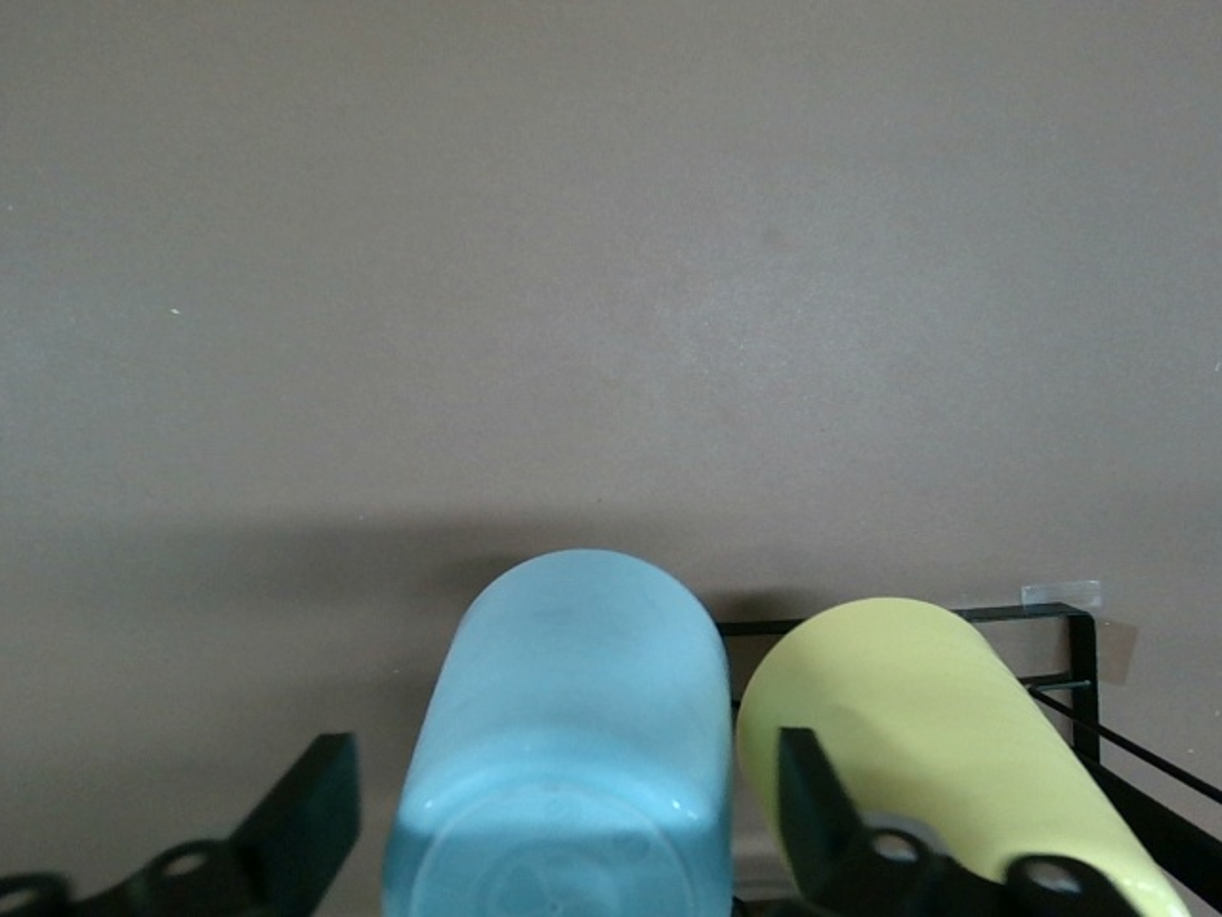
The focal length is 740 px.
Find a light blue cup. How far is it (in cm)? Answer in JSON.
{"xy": [566, 793], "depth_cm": 12.0}
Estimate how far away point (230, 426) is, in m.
0.271
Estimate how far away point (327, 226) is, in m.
0.269
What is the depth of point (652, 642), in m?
0.157
